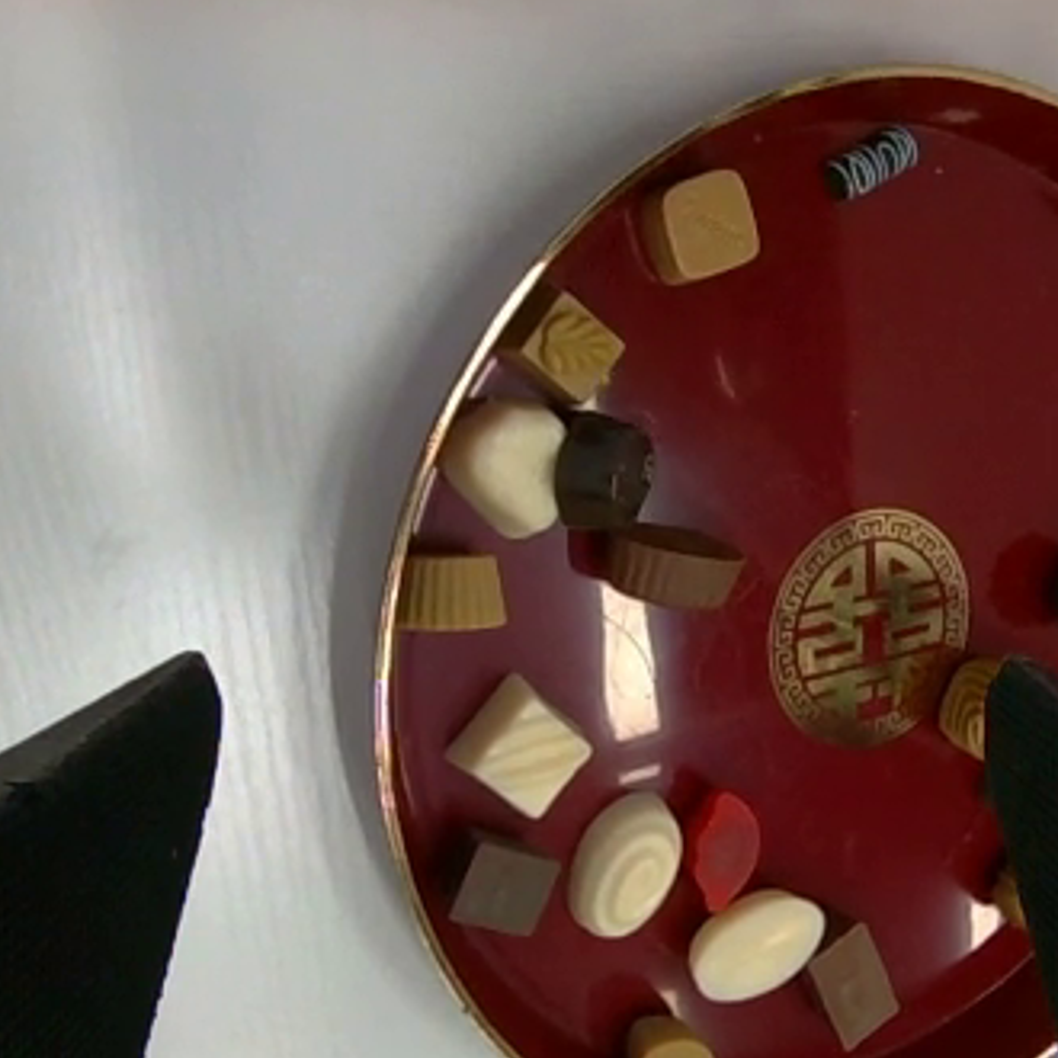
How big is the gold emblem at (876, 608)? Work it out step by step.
True size: about 7.0 cm
Edges: (813, 736), (922, 518)
Size in the image = sqrt((922 - 813)^2 + (736 - 518)^2) = 244 px
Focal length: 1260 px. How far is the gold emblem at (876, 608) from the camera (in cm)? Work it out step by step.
Depth = focal length * true size / size in the image = 1260 * 7.0 / 244 = 36.1 cm
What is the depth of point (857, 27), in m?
0.331
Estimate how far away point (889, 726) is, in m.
0.370
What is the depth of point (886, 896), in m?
0.382
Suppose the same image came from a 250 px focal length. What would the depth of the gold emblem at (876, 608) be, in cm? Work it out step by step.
Depth = focal length * true size / size in the image = 250 * 7.0 / 244 = 7.2 cm
